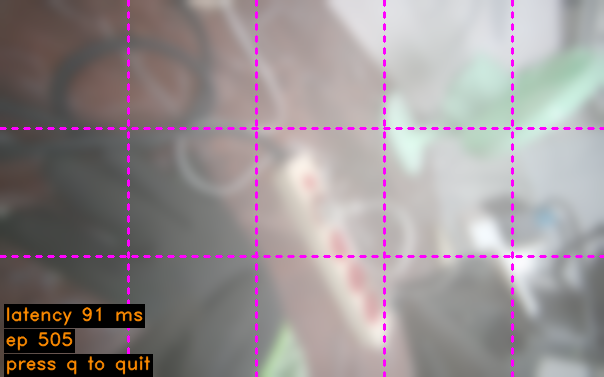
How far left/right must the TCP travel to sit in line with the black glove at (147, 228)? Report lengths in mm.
102 millimeters left
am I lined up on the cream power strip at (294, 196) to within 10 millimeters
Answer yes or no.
no
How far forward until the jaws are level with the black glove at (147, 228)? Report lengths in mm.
51 millimeters
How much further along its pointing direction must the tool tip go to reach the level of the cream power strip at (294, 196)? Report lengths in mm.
140 millimeters
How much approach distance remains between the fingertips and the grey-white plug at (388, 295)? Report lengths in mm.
98 millimeters
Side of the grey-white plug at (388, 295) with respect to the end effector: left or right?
right
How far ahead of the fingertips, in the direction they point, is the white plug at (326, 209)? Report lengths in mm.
130 millimeters
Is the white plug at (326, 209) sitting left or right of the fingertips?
right
